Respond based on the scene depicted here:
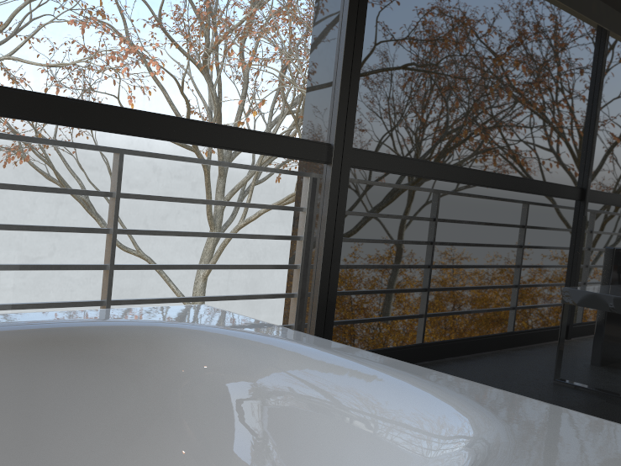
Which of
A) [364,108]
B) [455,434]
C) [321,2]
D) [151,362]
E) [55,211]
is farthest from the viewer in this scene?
[321,2]

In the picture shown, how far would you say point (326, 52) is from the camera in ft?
25.0

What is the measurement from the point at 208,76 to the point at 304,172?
11.0 meters

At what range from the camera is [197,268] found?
21.4 ft

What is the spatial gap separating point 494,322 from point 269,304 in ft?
8.16

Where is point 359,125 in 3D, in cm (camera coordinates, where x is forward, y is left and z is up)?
(331, -22, 48)

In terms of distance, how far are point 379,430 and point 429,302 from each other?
1.62 m

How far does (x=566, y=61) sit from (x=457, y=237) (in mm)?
763

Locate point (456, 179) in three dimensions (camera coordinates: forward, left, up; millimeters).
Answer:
(2956, -579, 211)

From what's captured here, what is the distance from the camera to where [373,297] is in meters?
3.22

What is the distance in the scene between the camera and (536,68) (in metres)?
2.74

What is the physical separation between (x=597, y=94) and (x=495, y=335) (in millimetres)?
940

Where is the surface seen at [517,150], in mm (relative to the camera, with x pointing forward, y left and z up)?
(2779, -769, 308)

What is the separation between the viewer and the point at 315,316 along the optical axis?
3.37m

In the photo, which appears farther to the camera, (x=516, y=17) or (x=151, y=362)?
(x=516, y=17)

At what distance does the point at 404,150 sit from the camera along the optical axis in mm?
3136

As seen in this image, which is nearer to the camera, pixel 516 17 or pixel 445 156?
pixel 516 17

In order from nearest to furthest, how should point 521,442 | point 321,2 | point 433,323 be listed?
point 521,442, point 433,323, point 321,2

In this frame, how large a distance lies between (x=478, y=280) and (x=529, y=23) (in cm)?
98

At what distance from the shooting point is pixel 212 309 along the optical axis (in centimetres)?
207

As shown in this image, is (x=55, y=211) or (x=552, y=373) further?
(x=55, y=211)

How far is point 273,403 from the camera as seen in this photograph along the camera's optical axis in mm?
1648

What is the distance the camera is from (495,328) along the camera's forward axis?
9.24 feet
